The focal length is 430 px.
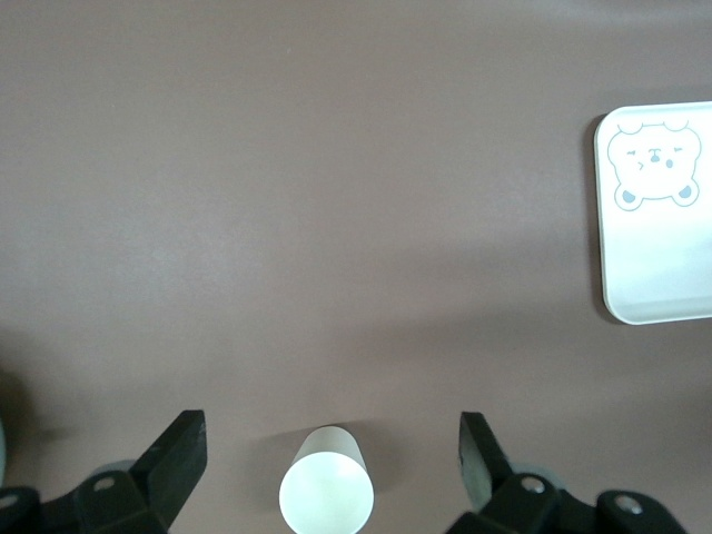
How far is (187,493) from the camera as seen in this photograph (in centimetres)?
13.7

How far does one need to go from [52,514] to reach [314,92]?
395mm

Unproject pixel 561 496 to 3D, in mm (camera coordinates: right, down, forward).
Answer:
(49, 54, 103)

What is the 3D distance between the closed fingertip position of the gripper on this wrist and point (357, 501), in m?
0.220

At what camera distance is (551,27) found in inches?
17.12

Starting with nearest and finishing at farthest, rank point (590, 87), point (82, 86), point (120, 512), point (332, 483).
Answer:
point (120, 512) < point (332, 483) < point (82, 86) < point (590, 87)

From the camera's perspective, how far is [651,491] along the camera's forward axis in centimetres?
45.9

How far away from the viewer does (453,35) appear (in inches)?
16.85

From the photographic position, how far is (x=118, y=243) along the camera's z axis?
412 millimetres

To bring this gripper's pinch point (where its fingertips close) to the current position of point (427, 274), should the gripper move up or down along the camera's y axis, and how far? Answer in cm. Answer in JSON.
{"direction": "up", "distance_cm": 6.0}

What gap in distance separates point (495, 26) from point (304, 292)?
12.95 inches

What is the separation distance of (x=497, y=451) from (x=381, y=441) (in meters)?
0.336

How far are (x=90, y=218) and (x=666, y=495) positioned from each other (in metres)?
0.658

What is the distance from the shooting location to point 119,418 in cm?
41.7

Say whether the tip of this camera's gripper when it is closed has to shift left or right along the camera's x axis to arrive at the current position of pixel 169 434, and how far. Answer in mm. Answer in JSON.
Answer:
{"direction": "left", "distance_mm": 48}

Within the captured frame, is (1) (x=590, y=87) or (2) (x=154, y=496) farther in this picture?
(1) (x=590, y=87)

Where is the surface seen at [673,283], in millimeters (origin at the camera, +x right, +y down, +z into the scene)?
(331, 12, 450)

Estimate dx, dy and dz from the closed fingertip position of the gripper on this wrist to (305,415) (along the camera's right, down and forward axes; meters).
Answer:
(-0.044, 0.081, 0.265)

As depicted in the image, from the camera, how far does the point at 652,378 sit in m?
0.455

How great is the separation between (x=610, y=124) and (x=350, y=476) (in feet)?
1.390

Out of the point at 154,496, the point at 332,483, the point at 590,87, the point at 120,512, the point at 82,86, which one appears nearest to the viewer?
the point at 120,512

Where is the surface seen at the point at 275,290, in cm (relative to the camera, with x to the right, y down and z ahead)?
(-8.3, 1.9, 42.4)

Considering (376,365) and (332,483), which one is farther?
(376,365)

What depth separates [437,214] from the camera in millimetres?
433

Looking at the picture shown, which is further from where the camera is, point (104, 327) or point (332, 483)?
point (104, 327)

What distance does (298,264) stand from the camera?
425mm

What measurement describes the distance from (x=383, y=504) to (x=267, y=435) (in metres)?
0.138
